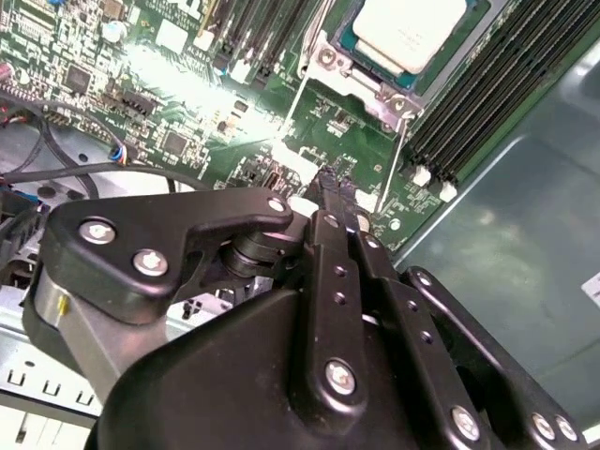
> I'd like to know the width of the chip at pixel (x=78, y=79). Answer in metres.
0.012
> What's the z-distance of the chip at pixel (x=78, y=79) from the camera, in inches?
7.8
